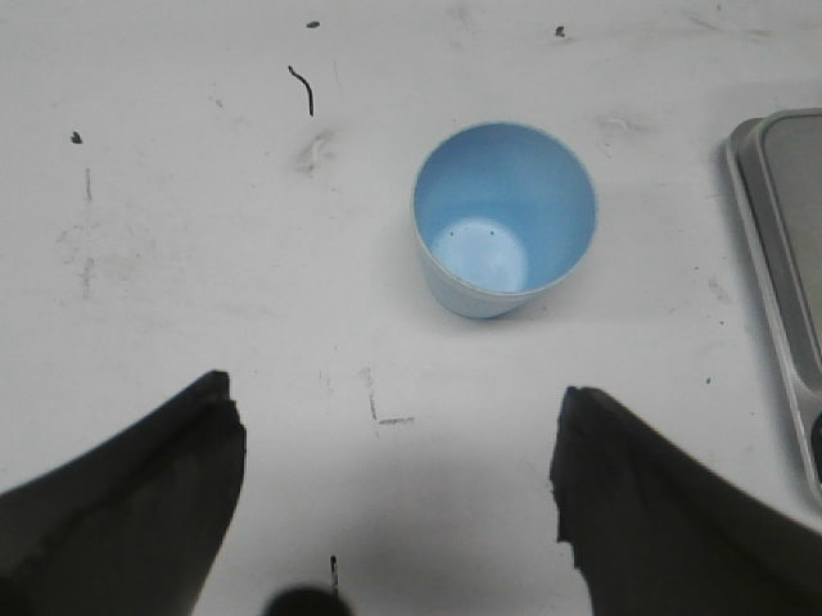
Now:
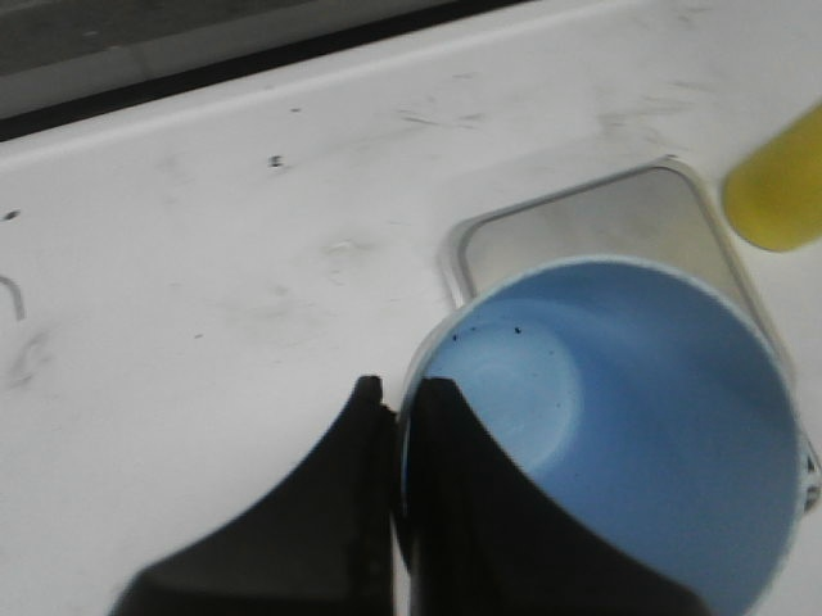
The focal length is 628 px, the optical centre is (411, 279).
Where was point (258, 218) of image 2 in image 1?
[537, 80]
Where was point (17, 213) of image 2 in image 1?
[318, 27]
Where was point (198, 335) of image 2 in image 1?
hidden
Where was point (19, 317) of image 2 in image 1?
[310, 113]
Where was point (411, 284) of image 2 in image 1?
[679, 172]
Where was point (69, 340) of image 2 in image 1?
[350, 148]
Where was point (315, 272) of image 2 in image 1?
[585, 140]
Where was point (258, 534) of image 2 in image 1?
on the gripper
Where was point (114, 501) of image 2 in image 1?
[371, 298]
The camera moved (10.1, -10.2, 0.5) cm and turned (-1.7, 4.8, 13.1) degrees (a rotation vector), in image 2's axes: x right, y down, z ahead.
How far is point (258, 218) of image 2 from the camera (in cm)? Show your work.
Match in image 1: (537, 80)
Lens distortion: small
Corrected for the turn = (537, 80) rotated by (1.7, -4.8, -13.1) degrees = (434, 44)
Shift in x = 434 − 258 = 176 px
Pixels from centre = 434 − 411 = 23 px
Depth = (focal length × move right − pixels from centre × move ahead) ÷ shift = (628 × 10.1 − 23 × 0.5) ÷ 176 = (6342.8 − 11.5) ÷ 176 = 6331.3 ÷ 176 = 36.0 cm
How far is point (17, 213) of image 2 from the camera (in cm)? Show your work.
Match in image 1: (318, 27)
Lens distortion: small
Corrected for the turn = (318, 27) rotated by (1.7, -4.8, -13.1) degrees = (203, 35)
Shift in x = 203 − 17 = 186 px
Pixels from centre = 203 − 411 = -208 px
Depth = (focal length × move right − pixels from centre × move ahead) ÷ shift = (628 × 10.1 − (-208) × 0.5) ÷ 186 = (6342.8 − (-104)) ÷ 186 = 6446.8 ÷ 186 = 34.7 cm
